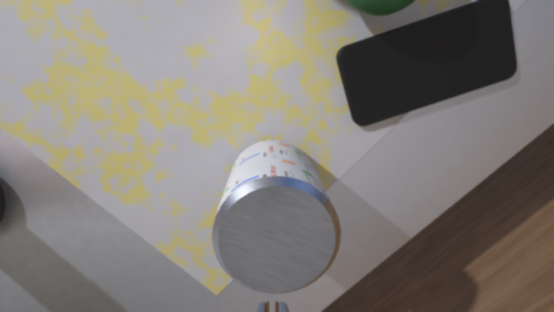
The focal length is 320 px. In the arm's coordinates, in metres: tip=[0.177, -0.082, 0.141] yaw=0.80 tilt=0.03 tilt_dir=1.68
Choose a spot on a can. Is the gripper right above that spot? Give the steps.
Can: pixel (275, 221)
Going straight down, the gripper lands at: (269, 228)
Error right in the image ~ 0.003 m
Error up in the image ~ 0.004 m
Image right, in the arm's axes = (cos(yaw), sin(yaw)) = (cos(0.80), sin(0.80)) = (0.697, 0.717)
Image up, in the arm's axes = (-sin(yaw), cos(yaw)) = (-0.717, 0.697)
Move = error right * image right + error up * image up = 0.003 * (0.697, 0.717) + 0.004 * (-0.717, 0.697) = (-0.001, 0.005) m
Goal = tip + move = (0.177, -0.082) + (-0.001, 0.005) = (0.176, -0.077) m
Length of the move = sqrt((-0.001)**2 + 0.005**2) = 0.005 m
Lined up (within 0.02 m)? 0.005 < 0.02, so yes
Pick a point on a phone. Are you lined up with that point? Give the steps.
Phone: pixel (428, 61)
Going straight down, the gripper lands at: (269, 228)
Error right in the image ~ 0.129 m
Error up in the image ~ 0.094 m
Image right, in the arm's axes = (cos(yaw), sin(yaw)) = (cos(0.80), sin(0.80)) = (0.697, 0.717)
Image up, in the arm's axes = (-sin(yaw), cos(yaw)) = (-0.717, 0.697)
Move = error right * image right + error up * image up = 0.129 * (0.697, 0.717) + 0.094 * (-0.717, 0.697) = (0.023, 0.158) m
Goal = tip + move = (0.177, -0.082) + (0.023, 0.158) = (0.200, 0.076) m
Length of the move = sqrt(0.023**2 + 0.158**2) = 0.160 m
Lined up (within 0.02 m)? 0.160 >= 0.02, so no
